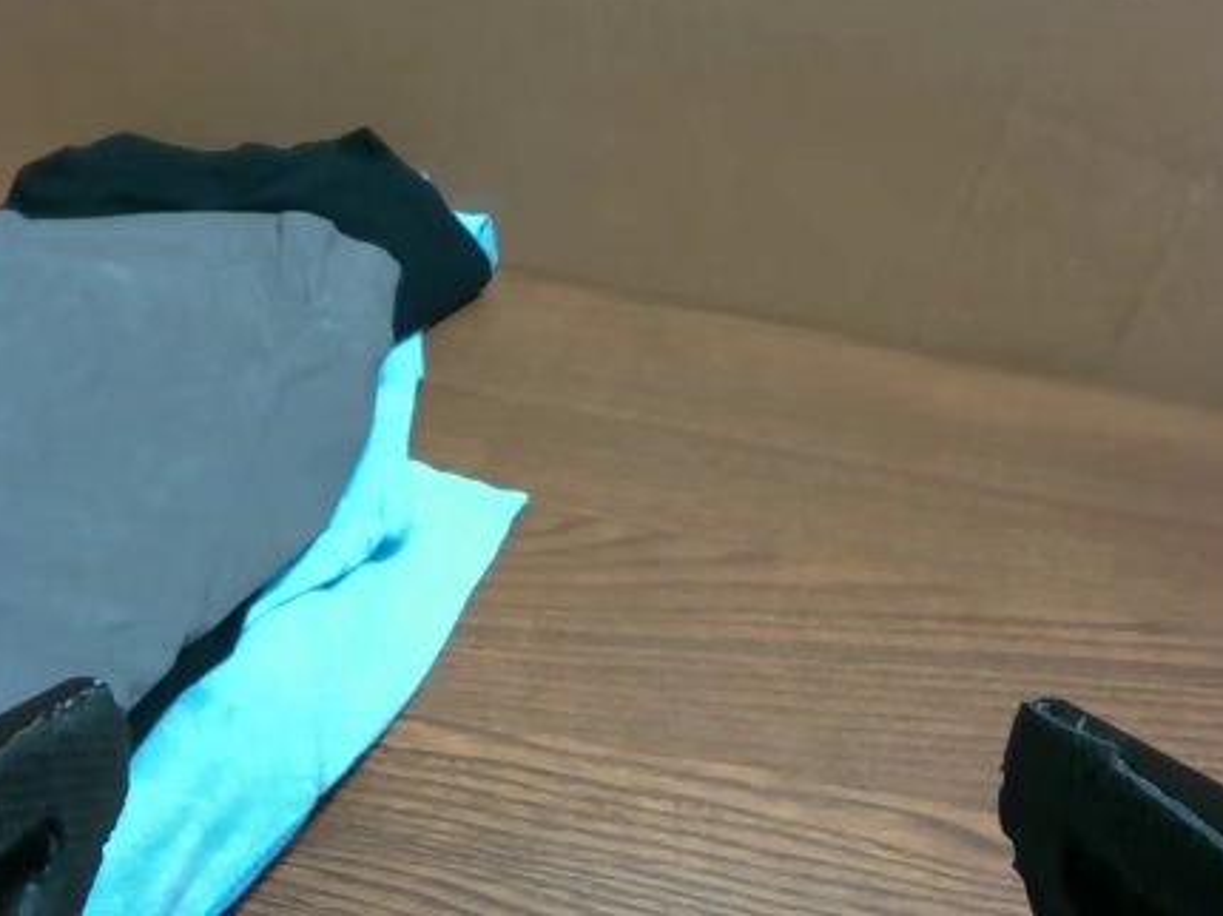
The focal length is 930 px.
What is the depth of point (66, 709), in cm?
8.5
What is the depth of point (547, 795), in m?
0.279
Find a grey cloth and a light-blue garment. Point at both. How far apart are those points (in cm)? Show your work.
Grey cloth: at (15, 419), depth: about 32.5 cm
Light-blue garment: at (268, 729), depth: about 25.7 cm
Offset in the image plane: about 14.1 cm
Depth offset = 32.5 - 25.7 = 6.8 cm
Straight-line distance = sqrt(offset in the image plane^2 + depth offset^2) = sqrt(14.1^2 + 6.8^2) = 15.7 cm
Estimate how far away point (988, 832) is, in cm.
29.7
